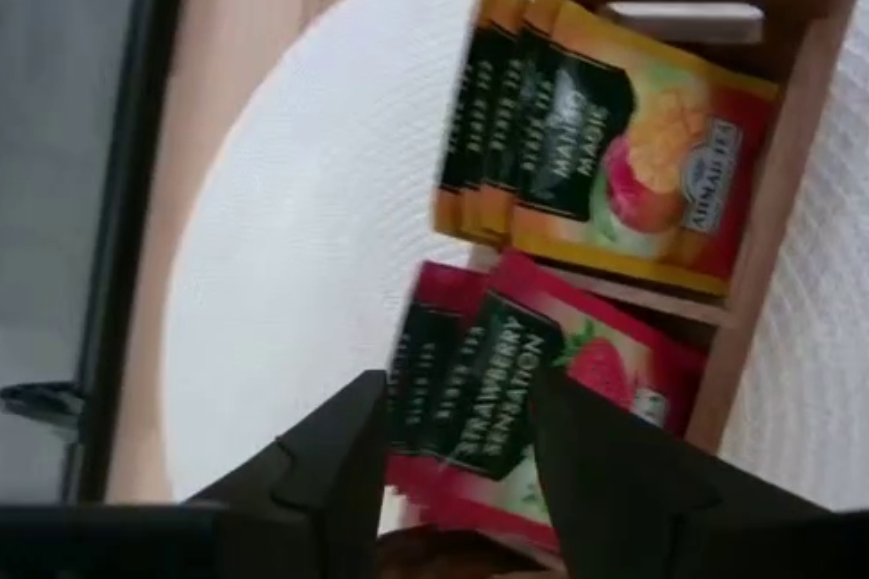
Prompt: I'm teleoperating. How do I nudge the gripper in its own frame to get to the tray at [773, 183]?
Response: 7.6 centimetres right, then 3.4 centimetres up, then 4.1 centimetres forward.

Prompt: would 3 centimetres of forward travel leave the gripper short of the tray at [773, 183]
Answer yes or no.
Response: Yes.

